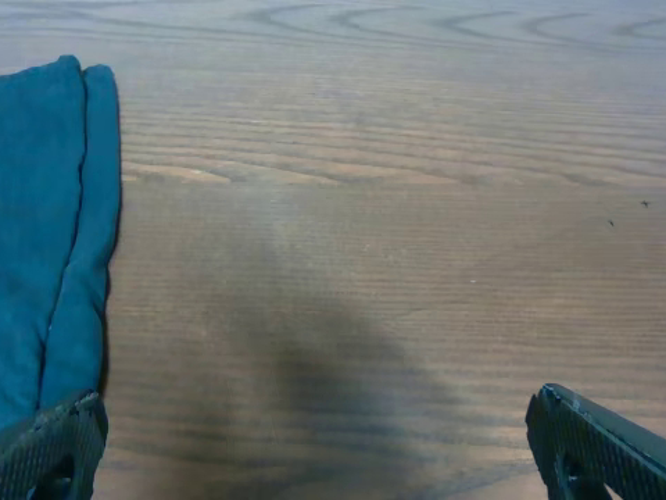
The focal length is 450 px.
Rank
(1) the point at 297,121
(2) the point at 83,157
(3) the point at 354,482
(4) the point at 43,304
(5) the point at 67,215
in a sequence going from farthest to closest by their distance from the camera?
(1) the point at 297,121 > (2) the point at 83,157 > (5) the point at 67,215 > (4) the point at 43,304 > (3) the point at 354,482

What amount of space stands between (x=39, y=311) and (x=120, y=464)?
0.09 meters

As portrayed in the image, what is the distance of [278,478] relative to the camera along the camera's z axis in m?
0.19

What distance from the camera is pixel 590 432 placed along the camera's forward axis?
76 mm

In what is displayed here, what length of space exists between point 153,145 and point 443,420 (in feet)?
0.87

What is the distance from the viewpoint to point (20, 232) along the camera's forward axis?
0.25 m

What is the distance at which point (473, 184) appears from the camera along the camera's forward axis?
32.1cm

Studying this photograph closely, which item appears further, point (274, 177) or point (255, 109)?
point (255, 109)

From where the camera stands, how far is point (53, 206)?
0.27m

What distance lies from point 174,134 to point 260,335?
0.18 meters

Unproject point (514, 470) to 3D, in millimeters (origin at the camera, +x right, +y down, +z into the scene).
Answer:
(81, 98, 202)

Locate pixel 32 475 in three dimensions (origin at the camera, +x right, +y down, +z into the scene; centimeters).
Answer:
(-4.9, 3.7, 7.1)

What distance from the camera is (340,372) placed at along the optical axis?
225 mm

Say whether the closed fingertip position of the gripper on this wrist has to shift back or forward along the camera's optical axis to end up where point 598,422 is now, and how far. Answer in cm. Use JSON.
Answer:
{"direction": "back", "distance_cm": 2.1}

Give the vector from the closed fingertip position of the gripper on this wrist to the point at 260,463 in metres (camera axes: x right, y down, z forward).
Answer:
(-0.028, 0.059, 0.101)

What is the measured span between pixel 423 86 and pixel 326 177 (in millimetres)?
149

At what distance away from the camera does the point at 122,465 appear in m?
0.19

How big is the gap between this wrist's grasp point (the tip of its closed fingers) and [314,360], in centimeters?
13.5

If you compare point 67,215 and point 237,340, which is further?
point 67,215

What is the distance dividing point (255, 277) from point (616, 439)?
20.8 cm

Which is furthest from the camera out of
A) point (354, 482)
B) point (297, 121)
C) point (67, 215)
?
point (297, 121)

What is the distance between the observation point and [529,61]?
0.44 m

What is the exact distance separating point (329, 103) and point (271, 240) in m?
0.15

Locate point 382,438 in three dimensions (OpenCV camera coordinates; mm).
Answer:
(22, 86, 207)

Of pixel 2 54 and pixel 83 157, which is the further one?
pixel 2 54

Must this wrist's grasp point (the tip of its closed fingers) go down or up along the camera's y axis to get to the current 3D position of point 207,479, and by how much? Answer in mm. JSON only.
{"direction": "down", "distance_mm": 64}

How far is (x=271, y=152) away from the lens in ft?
1.08
